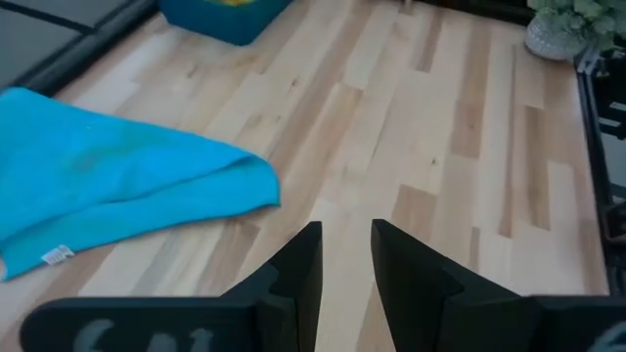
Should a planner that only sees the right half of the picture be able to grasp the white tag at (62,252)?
no
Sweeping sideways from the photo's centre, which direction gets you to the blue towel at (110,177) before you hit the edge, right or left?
left
